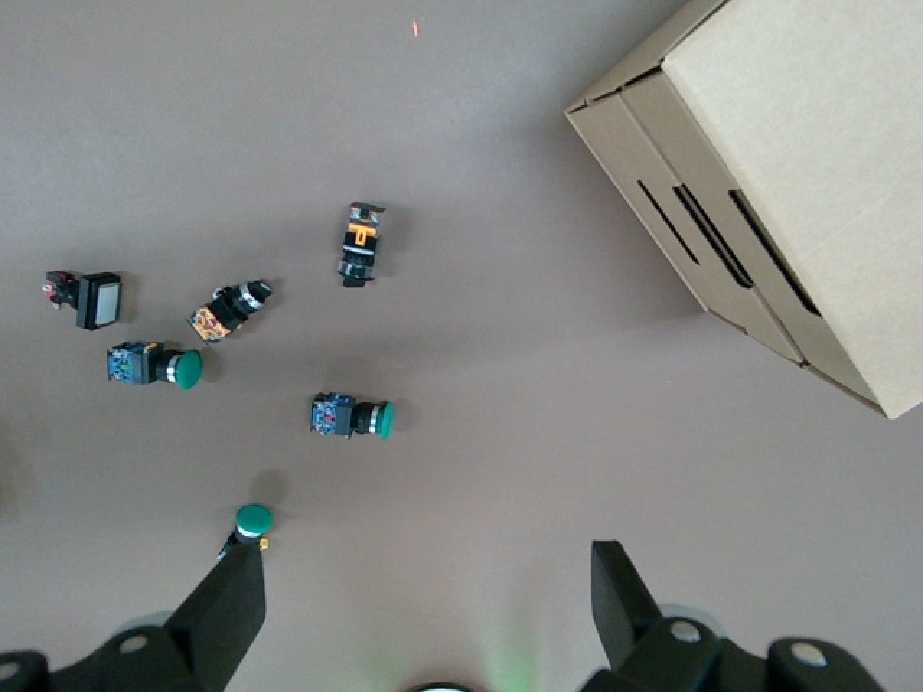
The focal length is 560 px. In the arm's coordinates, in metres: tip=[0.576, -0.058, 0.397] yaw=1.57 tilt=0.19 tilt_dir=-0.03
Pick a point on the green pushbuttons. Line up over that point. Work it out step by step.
Green pushbuttons: at (352, 418)
Spot straight below the gripper: (451, 287)
Error right in the image: about -0.101 m
Error up in the image: about -0.128 m
Image right, in the arm's axes = (cos(yaw), sin(yaw)) = (cos(1.57), sin(1.57)) = (0.001, 1.000)
Image up, in the arm's axes = (-sin(yaw), cos(yaw)) = (-1.000, 0.001)
Move = error right * image right + error up * image up = -0.101 * (0.001, 1.000) + (-0.128) * (-1.000, 0.001) = (0.128, -0.101) m
Goal = tip + move = (0.576, -0.058) + (0.128, -0.101) = (0.704, -0.159) m
Length of the move = sqrt(0.128^2 + (-0.101)^2) = 0.163 m
Already lined up (within 0.02 m)? 0.163 >= 0.02, so no
